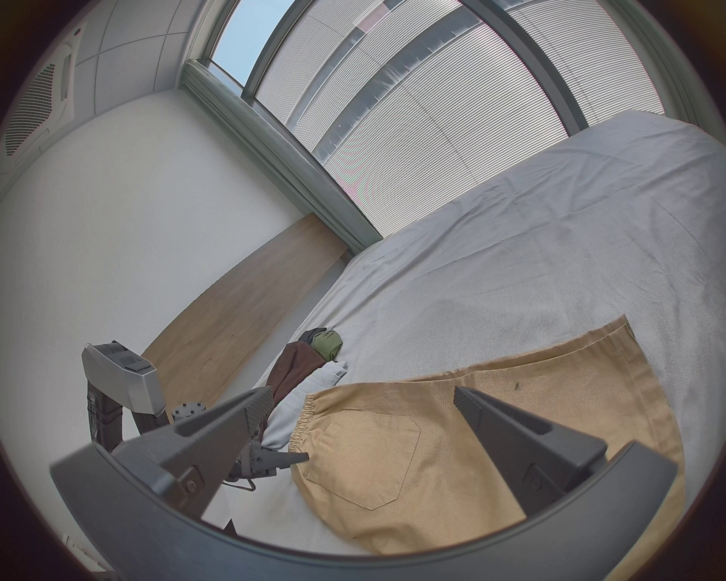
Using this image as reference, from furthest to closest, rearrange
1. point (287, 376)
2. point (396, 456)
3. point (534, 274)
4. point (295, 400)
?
point (287, 376) > point (295, 400) > point (534, 274) > point (396, 456)

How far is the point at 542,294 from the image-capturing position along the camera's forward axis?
218 mm

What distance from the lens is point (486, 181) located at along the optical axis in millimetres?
754

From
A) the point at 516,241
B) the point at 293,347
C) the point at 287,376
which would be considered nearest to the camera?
the point at 516,241

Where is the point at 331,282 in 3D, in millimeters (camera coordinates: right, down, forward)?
(-210, -54, 1317)

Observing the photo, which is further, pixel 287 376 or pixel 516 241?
pixel 287 376

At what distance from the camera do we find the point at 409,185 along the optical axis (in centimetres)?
108.9

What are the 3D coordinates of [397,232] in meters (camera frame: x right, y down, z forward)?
(0.212, -0.352, 1.149)

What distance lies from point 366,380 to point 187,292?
0.991 metres

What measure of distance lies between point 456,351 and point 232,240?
1236 millimetres

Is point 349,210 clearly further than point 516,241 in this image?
Yes

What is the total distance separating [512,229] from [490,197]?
0.313 metres

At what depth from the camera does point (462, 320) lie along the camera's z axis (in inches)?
12.14

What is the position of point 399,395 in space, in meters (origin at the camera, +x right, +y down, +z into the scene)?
(0.051, 0.147, 0.254)

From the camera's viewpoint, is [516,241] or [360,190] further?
[360,190]

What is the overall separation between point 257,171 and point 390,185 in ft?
3.333

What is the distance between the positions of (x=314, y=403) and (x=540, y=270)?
1.458 feet

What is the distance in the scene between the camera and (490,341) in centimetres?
23.9

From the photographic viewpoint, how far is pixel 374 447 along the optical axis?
20.9cm

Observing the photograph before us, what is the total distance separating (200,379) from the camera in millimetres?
666

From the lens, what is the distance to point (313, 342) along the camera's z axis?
0.567 meters

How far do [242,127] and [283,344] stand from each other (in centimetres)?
153.6

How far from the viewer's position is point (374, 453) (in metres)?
0.200
